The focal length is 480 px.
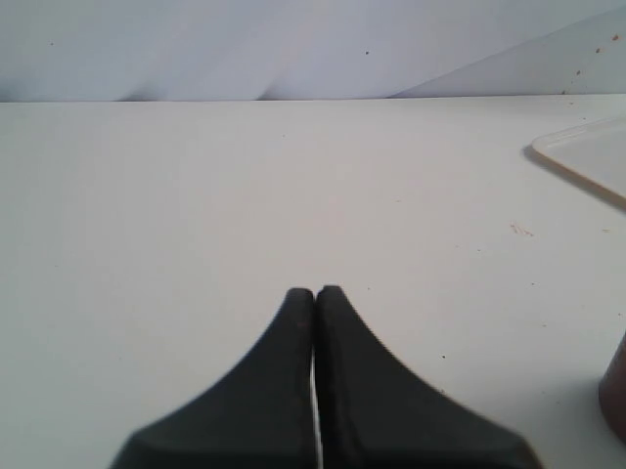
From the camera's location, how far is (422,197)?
0.49 meters

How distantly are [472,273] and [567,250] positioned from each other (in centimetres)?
9.4

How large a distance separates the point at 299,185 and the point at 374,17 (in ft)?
0.98

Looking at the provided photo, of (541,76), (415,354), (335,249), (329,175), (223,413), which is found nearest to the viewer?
(223,413)

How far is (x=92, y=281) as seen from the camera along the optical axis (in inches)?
15.25

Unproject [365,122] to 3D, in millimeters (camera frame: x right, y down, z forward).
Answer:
(75, -125, 666)

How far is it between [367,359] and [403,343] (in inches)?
10.09

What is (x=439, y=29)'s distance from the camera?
679 mm

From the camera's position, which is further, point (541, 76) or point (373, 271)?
point (541, 76)

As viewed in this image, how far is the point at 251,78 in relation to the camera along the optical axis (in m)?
0.72

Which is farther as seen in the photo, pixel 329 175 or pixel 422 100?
pixel 422 100

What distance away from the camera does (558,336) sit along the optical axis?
33.5 cm

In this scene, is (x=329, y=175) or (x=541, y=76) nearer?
(x=329, y=175)

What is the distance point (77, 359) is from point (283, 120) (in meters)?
0.43

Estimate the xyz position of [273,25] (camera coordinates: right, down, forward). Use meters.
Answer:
(-0.053, -0.259, 0.669)

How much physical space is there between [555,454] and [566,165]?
0.36 meters

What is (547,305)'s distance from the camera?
1.185 feet

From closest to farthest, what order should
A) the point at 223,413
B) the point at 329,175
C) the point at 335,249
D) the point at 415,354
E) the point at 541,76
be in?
the point at 223,413 < the point at 415,354 < the point at 335,249 < the point at 329,175 < the point at 541,76

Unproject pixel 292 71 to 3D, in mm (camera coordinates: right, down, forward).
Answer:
(-27, -209, 714)

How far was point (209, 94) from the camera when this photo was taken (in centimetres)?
73.5

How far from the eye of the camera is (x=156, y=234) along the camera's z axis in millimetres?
445

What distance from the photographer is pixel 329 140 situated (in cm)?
61.8

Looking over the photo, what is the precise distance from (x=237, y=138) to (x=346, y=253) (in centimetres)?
27.8
